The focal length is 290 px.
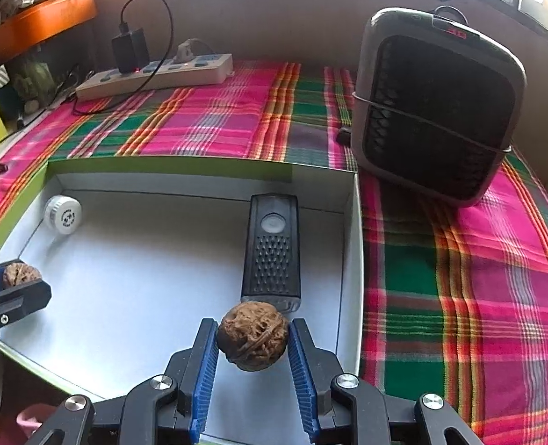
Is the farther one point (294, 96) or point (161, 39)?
point (161, 39)

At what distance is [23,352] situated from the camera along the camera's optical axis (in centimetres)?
11.1

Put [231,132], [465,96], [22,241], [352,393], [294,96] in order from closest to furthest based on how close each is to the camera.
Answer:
[352,393] → [465,96] → [22,241] → [231,132] → [294,96]

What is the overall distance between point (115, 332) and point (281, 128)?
0.218 meters

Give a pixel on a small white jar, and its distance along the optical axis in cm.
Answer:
(63, 214), 16.1 cm

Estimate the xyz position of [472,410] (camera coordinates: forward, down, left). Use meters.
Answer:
(0.100, 0.093, -0.109)

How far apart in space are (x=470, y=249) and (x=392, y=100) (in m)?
0.114

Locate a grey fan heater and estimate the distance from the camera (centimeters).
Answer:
(437, 103), 14.7 centimeters

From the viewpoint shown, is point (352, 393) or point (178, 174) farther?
point (178, 174)

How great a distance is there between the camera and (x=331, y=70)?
397 millimetres

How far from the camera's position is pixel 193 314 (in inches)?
5.40

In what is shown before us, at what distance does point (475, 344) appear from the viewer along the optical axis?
0.126 meters

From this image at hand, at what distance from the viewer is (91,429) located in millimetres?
49

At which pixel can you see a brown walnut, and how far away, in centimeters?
[18, 275], 11.6 centimeters

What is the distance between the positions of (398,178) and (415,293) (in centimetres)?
8.6

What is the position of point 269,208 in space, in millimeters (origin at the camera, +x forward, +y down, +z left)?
(157, -8, 2)

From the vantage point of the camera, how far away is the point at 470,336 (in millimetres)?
129

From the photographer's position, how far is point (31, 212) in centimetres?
17.0

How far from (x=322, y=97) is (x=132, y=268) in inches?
10.99

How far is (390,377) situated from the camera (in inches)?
4.63

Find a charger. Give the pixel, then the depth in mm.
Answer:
(130, 51), 331 mm
